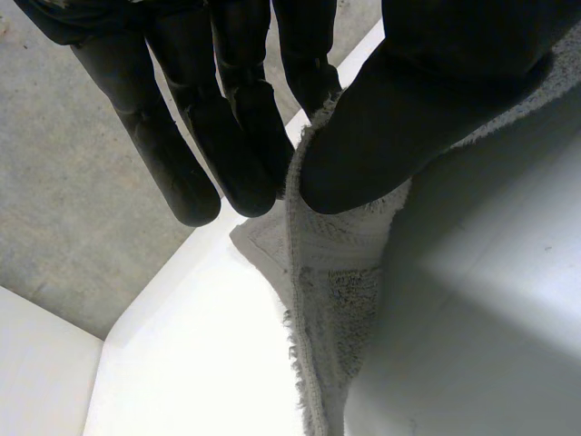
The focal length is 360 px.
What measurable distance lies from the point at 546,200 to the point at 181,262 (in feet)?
1.71

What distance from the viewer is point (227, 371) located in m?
0.29

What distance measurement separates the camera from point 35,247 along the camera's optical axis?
22.95 inches

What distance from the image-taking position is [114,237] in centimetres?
62.3

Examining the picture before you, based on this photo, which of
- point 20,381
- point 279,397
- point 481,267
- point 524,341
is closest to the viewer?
point 524,341

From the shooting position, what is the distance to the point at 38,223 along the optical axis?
0.58m

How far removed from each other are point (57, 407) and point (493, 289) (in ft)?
1.68

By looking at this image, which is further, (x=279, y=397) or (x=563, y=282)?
(x=279, y=397)

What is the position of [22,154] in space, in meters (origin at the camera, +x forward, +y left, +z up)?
(0.550, 0.419, 0.103)

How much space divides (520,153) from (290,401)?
205 millimetres

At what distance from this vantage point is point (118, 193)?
0.61m

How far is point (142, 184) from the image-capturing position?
0.62m

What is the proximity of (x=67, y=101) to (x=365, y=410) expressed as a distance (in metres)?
0.61

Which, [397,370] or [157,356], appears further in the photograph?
[157,356]

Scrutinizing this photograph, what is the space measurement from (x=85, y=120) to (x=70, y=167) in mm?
81

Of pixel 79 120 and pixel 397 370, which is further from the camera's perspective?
pixel 79 120

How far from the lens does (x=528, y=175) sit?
0.644 feet

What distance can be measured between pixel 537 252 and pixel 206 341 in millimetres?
287

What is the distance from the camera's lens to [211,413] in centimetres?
26.7

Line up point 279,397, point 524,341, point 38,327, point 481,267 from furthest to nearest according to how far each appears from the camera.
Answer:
1. point 38,327
2. point 279,397
3. point 481,267
4. point 524,341

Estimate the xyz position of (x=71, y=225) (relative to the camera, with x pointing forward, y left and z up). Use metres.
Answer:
(0.594, 0.370, -0.008)

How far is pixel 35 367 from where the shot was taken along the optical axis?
472 millimetres

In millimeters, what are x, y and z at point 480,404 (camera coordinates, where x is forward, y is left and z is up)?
(143, -76, -74)
